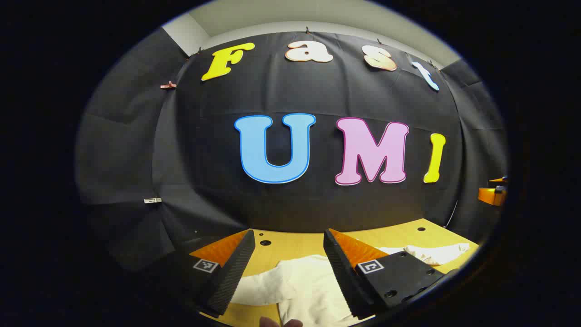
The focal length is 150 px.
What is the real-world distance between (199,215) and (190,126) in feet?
1.68

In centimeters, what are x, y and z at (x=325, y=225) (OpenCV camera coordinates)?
(17.1, 31.9, 64.0)

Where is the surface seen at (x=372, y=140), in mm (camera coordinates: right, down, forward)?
(346, -131, 535)

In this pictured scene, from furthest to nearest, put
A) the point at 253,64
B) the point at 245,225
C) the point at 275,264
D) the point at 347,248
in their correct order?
the point at 245,225
the point at 253,64
the point at 275,264
the point at 347,248

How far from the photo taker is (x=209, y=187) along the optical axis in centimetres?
63.5

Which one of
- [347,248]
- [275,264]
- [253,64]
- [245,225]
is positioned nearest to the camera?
[347,248]

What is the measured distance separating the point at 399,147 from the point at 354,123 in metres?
0.25

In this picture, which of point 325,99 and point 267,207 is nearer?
point 325,99

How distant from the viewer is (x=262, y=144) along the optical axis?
1.893ft

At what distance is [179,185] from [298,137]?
64.1cm

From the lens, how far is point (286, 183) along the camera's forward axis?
1.990 feet

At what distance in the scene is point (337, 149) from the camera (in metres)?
0.56

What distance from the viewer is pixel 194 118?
57.9cm

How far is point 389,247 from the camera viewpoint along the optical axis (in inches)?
16.37

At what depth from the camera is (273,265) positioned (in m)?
0.41

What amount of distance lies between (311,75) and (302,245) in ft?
2.78

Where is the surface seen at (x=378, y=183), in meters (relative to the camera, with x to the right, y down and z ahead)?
(0.402, 0.084, 0.576)

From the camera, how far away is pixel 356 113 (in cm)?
52.5

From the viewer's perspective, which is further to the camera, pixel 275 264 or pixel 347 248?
pixel 275 264

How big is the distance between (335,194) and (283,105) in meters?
0.48

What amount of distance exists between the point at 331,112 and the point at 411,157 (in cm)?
46.8

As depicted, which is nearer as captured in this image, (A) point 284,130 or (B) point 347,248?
(B) point 347,248

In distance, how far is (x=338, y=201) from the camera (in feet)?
2.00
